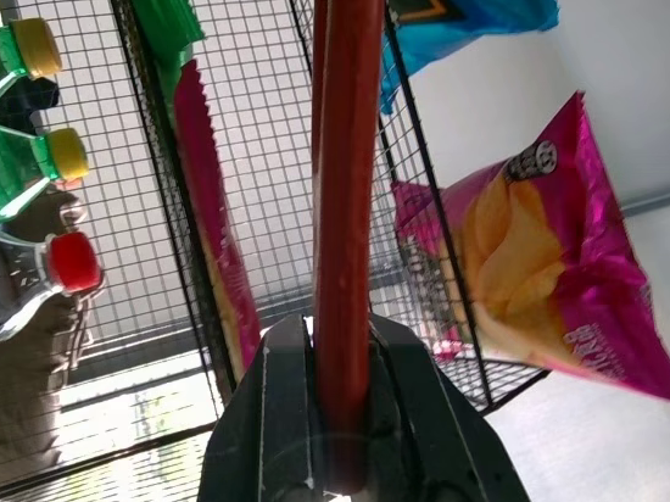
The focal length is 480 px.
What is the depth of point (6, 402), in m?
0.355
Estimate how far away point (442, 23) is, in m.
0.239
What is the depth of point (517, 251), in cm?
23.1
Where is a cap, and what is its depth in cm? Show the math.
Pixel: (33, 34)
Edges: (21, 52), (54, 39)
Apparent size = √((54 − 21)² + (52 − 39)²) = 35 px
True size ≈ 1.9 cm
Distance = focal length × true size / apparent size = 480 × 1.9 / 35 = 26.1 cm
